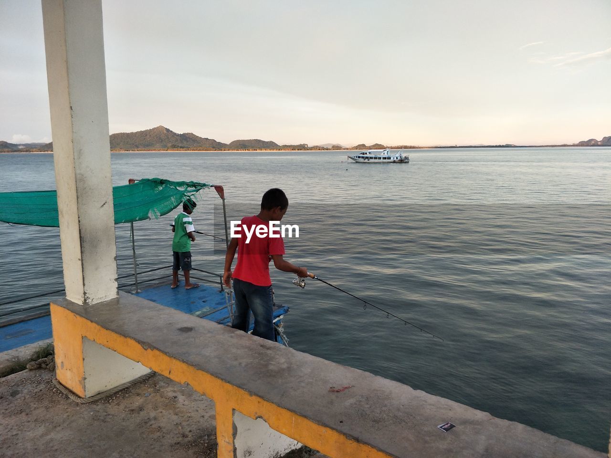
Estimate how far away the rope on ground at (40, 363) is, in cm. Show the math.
Opposite edges: (26, 365), (55, 365)
Physical size ≈ 32.7 cm
Size in pixels = 55 − 26 = 29 px
Focal length ≈ 420 px
Depth = focal length × physical size / size in pixels = 420 × 32.7 / 29 = 473.6 cm
